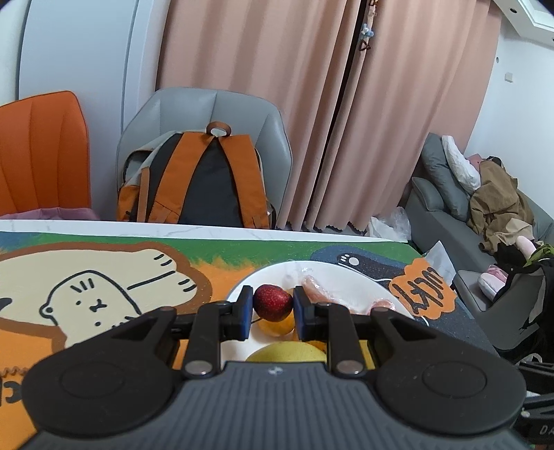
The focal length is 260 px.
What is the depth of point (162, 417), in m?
0.040
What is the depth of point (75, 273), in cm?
23.4
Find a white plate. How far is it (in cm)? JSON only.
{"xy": [349, 285], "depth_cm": 28.1}
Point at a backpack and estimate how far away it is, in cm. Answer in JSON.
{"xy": [193, 177], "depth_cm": 55.4}
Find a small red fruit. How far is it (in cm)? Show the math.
Location: (272, 302)
Endpoints: (270, 321), (275, 285)
Span in the image = sqrt((275 - 270)^2 + (321 - 285)^2) = 36 px
True span ≈ 2.0 cm
Distance = focal length * true span / span in the image = 260 * 2.0 / 36 = 14.4 cm
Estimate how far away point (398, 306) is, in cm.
25.5
